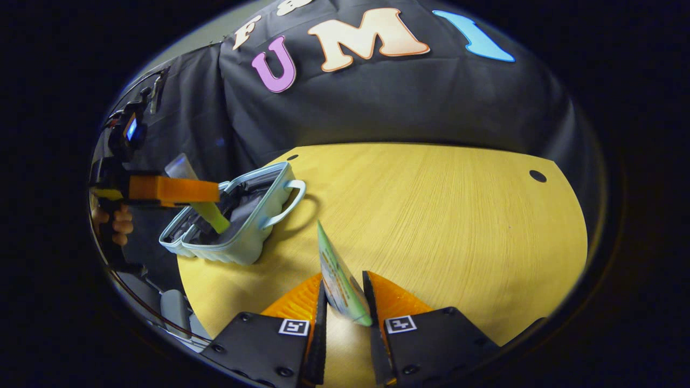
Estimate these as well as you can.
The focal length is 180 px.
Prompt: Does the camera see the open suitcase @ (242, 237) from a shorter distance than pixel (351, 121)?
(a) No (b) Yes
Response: b

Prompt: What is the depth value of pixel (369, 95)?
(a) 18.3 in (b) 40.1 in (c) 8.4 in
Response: a

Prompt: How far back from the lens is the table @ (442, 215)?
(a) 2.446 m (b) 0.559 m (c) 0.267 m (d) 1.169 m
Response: c

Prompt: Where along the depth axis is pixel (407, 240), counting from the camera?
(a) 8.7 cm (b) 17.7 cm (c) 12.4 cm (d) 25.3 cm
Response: d

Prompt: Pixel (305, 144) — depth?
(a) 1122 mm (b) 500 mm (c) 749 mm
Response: c

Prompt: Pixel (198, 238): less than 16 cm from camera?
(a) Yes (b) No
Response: b

